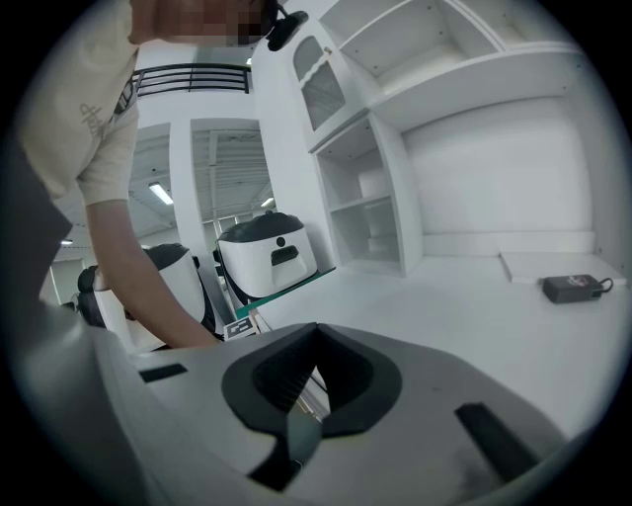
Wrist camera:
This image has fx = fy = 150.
dist pixel (364,301) to pixel (210,265) (cm)	137.9
distance from camera to pixel (280,291) (cm)	76.1
farther item, pixel (197,261) vs pixel (217,304)	pixel (217,304)
